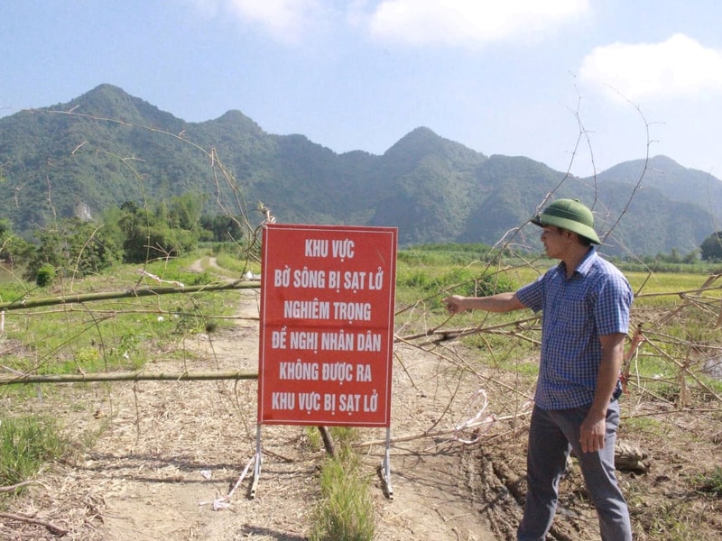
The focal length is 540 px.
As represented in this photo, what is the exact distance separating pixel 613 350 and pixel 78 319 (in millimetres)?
8859

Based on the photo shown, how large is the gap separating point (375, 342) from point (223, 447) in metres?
1.46

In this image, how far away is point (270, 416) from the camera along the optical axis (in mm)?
3170

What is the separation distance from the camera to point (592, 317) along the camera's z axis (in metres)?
2.23

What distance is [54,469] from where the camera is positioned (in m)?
3.19

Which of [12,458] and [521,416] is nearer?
[12,458]

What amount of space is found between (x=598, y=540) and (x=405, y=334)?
2.15 meters

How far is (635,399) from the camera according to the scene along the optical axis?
5109 millimetres

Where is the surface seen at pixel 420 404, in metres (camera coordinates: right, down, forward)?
(0.55, 1.25, 5.02)

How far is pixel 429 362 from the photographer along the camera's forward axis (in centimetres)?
710

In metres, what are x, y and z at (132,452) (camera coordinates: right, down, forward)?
(-1.54, 1.22, 3.58)

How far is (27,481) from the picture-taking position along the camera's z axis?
2898 millimetres

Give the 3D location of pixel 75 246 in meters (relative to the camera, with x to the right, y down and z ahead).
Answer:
(-2.57, -0.21, 4.78)

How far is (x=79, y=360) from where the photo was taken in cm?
601

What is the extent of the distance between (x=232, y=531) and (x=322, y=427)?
824 millimetres

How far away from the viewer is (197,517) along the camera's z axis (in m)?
2.90

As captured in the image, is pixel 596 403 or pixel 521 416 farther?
pixel 521 416

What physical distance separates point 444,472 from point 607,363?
1.86 meters

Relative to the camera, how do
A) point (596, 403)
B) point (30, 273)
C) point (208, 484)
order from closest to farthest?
point (596, 403) < point (208, 484) < point (30, 273)

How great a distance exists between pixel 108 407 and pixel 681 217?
3175cm

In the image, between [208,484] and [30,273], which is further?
[30,273]

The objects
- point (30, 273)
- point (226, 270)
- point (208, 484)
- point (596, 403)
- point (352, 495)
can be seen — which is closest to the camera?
point (596, 403)

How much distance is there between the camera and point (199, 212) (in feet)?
14.9
